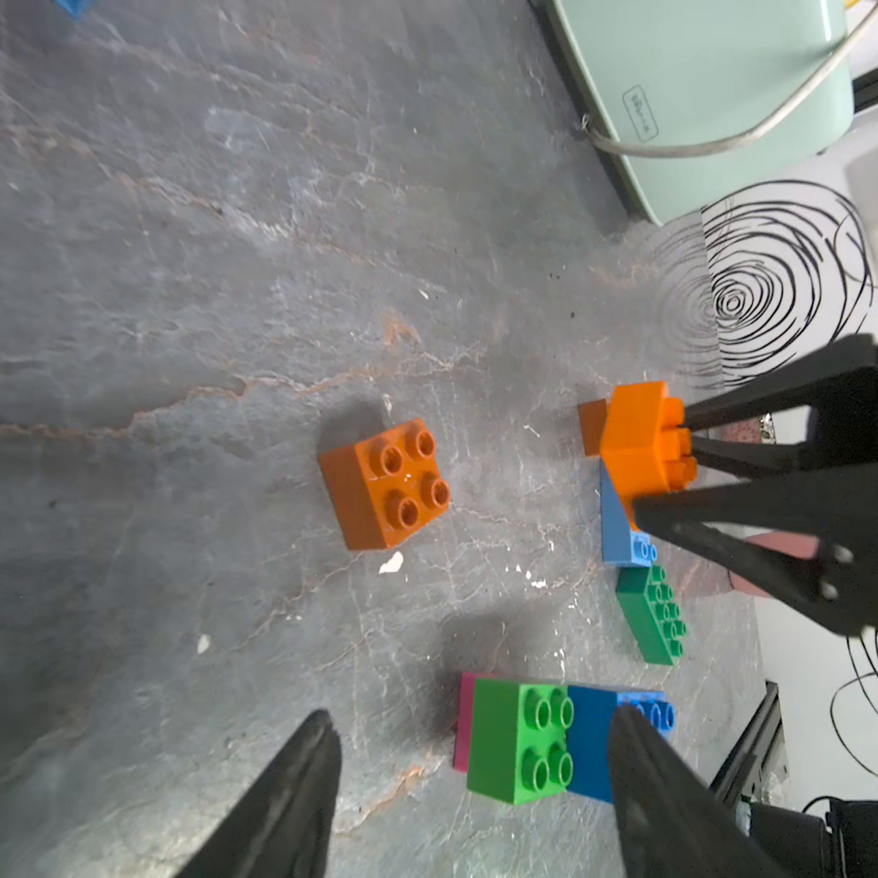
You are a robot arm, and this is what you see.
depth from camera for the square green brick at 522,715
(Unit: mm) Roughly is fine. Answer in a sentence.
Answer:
The distance from the camera to the square green brick at 522,715 comes out to 156 millimetres.
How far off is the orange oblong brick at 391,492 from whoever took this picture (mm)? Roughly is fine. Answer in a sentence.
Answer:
The orange oblong brick at 391,492 has a depth from the camera of 152 millimetres.
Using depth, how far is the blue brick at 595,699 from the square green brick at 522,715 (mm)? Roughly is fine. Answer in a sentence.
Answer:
The Euclidean distance from the blue brick at 595,699 to the square green brick at 522,715 measures 33 millimetres.
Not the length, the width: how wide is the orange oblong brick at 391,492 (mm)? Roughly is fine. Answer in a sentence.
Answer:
The estimated width of the orange oblong brick at 391,492 is 36 millimetres.
